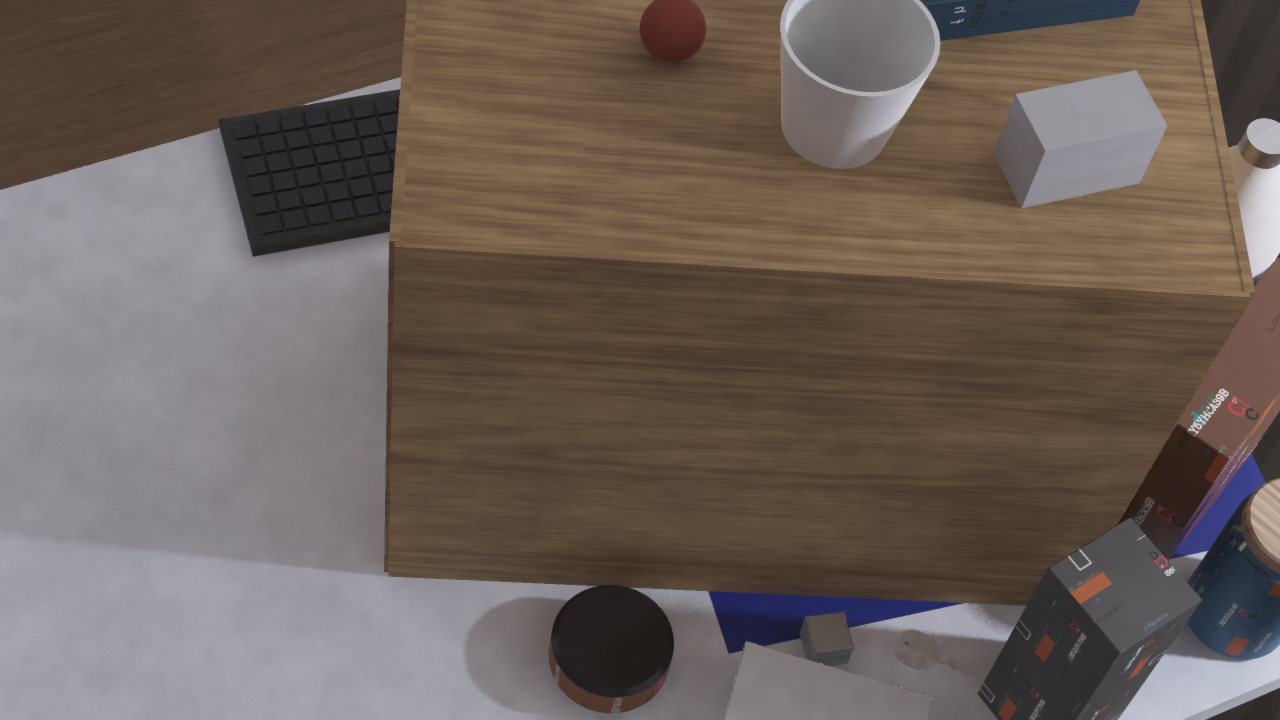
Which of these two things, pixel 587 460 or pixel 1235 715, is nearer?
pixel 587 460

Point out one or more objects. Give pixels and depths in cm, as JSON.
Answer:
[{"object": "key", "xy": [924, 653], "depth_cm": 156.5}, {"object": "ball", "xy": [672, 29], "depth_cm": 128.8}]

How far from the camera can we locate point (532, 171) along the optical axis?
4.146ft

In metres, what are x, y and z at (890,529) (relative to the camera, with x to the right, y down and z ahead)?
(0.171, 0.116, 1.501)

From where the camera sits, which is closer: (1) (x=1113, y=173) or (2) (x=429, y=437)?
(1) (x=1113, y=173)

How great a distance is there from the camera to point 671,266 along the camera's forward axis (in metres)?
1.242

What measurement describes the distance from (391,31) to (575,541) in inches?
52.79

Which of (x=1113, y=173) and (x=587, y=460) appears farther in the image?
(x=587, y=460)

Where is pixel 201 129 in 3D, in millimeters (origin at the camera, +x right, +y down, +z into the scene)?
(-519, -273, 2605)

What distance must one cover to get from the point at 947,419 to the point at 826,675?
23.1 centimetres

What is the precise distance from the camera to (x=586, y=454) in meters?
1.416

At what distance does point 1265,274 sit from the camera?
1.519 meters

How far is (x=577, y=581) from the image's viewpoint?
1.565m

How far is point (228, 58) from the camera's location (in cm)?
266.8

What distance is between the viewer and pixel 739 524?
149.5 centimetres

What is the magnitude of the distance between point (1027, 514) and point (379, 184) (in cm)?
57.6

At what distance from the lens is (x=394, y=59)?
2.694 m

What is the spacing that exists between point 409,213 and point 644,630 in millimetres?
409
